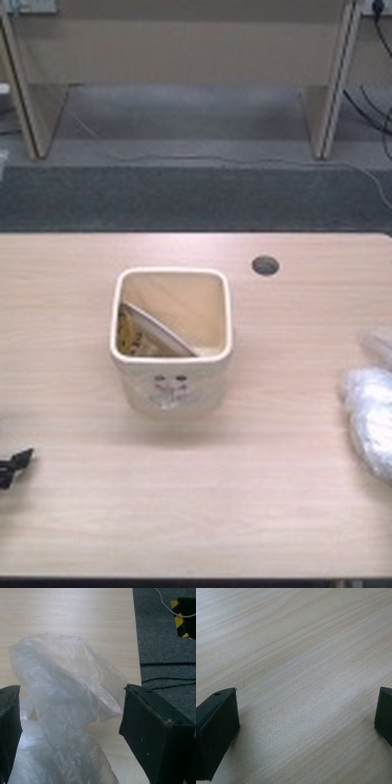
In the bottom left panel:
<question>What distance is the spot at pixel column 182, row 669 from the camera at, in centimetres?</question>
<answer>around 114.7 centimetres</answer>
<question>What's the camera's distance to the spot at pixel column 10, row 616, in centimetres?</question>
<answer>around 26.1 centimetres</answer>
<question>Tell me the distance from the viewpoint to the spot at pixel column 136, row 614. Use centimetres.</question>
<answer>around 139.0 centimetres</answer>
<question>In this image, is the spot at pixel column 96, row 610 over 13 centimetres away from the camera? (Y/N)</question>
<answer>Y</answer>
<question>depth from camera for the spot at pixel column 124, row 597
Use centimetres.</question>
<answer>around 29.8 centimetres</answer>
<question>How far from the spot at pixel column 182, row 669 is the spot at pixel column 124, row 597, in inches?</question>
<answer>around 36.2 inches</answer>
